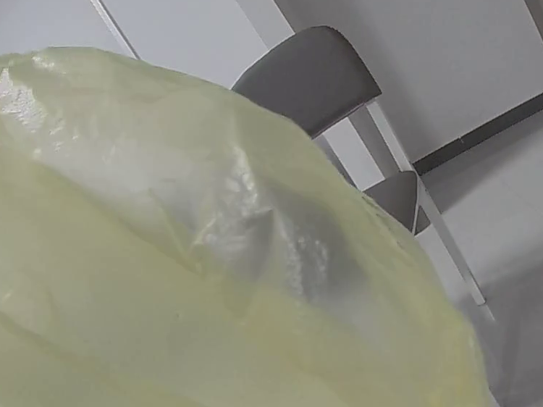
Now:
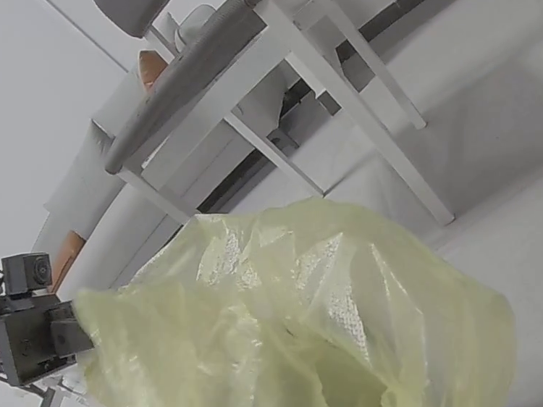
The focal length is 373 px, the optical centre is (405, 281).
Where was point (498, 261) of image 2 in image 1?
out of view
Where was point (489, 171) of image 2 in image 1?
[538, 374]
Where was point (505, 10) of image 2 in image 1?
out of view
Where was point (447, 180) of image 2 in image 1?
[501, 371]
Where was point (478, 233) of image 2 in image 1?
out of view
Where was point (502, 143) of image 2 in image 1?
out of view
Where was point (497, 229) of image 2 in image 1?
out of view
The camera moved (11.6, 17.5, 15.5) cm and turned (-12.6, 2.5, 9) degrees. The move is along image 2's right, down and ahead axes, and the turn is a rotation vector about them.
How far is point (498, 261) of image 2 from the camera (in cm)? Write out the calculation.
Match in image 1: out of view, so can't triangulate
Depth ≈ 50.4 cm
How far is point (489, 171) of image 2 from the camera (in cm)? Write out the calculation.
Match in image 1: (538, 374)
Lens distortion: too large to triangulate
Depth ≈ 62.2 cm
